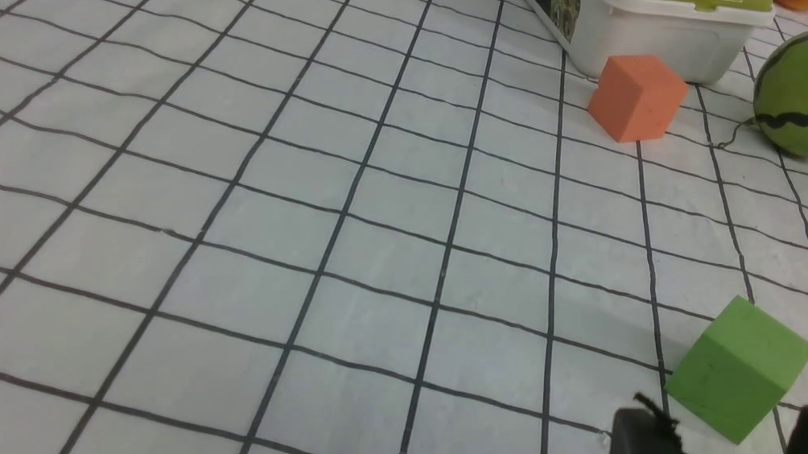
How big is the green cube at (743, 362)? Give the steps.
True size ≈ 4.8 cm
Endpoints: (701, 420), (776, 320)
Size in pixels = sqrt((776 - 701)^2 + (420 - 320)^2) = 125 px
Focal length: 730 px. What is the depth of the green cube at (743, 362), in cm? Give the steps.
Depth = focal length * true size / size in pixels = 730 * 4.8 / 125 = 28.0 cm
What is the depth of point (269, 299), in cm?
27.7
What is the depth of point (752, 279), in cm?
36.1
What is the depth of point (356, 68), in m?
0.414
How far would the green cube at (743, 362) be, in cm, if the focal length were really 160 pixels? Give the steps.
Depth = focal length * true size / size in pixels = 160 * 4.8 / 125 = 6.1 cm
